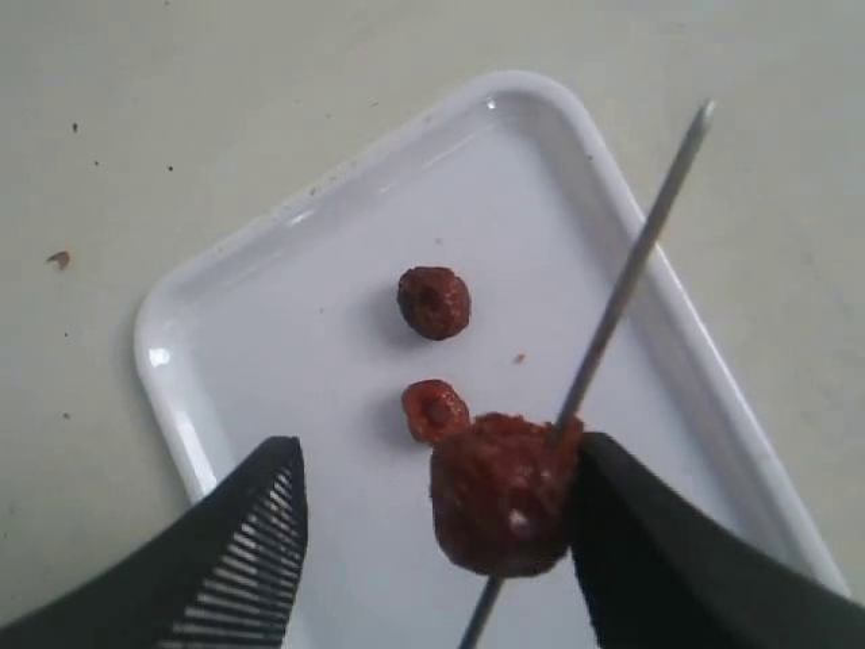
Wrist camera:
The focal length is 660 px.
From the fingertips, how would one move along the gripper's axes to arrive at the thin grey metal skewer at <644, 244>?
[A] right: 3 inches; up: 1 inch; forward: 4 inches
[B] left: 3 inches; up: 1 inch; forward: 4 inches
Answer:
[A] right: 3 inches; up: 1 inch; forward: 4 inches
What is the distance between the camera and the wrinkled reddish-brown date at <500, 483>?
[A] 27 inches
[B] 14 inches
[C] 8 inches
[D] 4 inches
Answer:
[D] 4 inches
